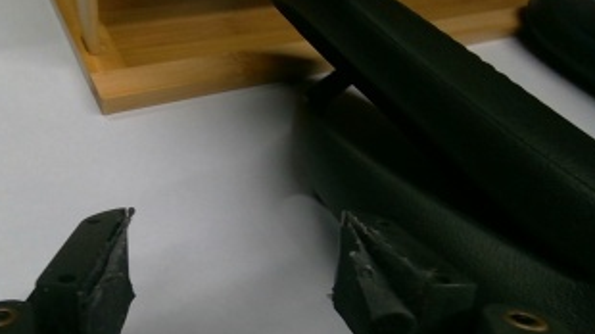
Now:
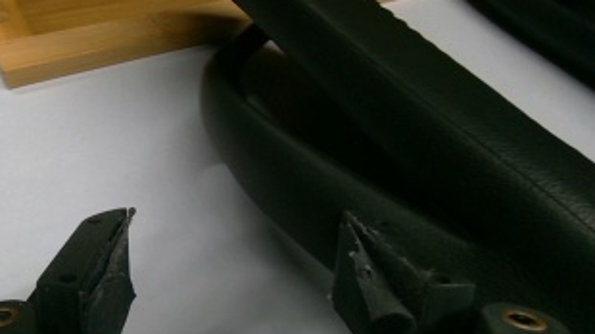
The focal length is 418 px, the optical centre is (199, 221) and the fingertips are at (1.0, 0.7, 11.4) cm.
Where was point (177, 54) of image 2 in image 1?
[256, 90]
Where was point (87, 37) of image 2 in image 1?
[176, 71]
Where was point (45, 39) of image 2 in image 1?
[138, 71]
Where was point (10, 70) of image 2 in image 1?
[108, 98]
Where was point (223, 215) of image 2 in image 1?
[302, 243]
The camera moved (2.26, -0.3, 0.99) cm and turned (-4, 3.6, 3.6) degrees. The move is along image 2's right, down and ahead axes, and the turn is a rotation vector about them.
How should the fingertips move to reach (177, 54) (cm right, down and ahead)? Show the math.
In image 1: (256, 90)
Lens distortion: small
Without the rotation = (256, 90) rotated by (4, -3.6, -3.6) degrees = (221, 56)
Shift in x = 221 − 177 = 44 px
Pixels from centre = 221 − 199 = 22 px
Depth = (focal length × move right − pixels from centre × move ahead) ÷ shift = (418 × 2.26 − 22 × 0.99) ÷ 44 = (944.68 − 21.78) ÷ 44 = 922.9 ÷ 44 = 21.0 cm
Right of the camera = (x − centre x) × depth ÷ focal length = (177 − 199) × 21.0 ÷ 418 = -1.1 cm
Down from the camera = (y − centre y) × depth ÷ focal length = (54 − 221) × 21.0 ÷ 418 = -8.4 cm
From the fingertips = (right, down, depth) − fingertips = (-1.1, -8.4, 21.0) − (1.0, 0.7, 11.4) = (-2.1, -9.1, 9.6) cm
Is that point where the fingertips would close? no
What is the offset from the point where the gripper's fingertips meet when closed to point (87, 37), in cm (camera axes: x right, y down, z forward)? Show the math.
In image 1: (176, 71)
Lens distortion: small
Without the rotation = (176, 71) rotated by (4, -3.6, -3.6) degrees = (138, 39)
Shift in x = 138 − 87 = 51 px
Pixels from centre = 138 − 199 = -61 px
Depth = (focal length × move right − pixels from centre × move ahead) ÷ shift = (418 × 2.26 − (-61) × 0.99) ÷ 51 = (944.68 − (-60.39)) ÷ 51 = 1005.07 ÷ 51 = 19.7 cm
Right of the camera = (x − centre x) × depth ÷ focal length = (87 − 199) × 19.7 ÷ 418 = -5.3 cm
Down from the camera = (y − centre y) × depth ÷ focal length = (37 − 221) × 19.7 ÷ 418 = -8.7 cm
From the fingertips = (right, down, depth) − fingertips = (-5.3, -8.7, 19.7) − (1.0, 0.7, 11.4) = (-6.3, -9.4, 8.3) cm
Is that point where the fingertips would close? no
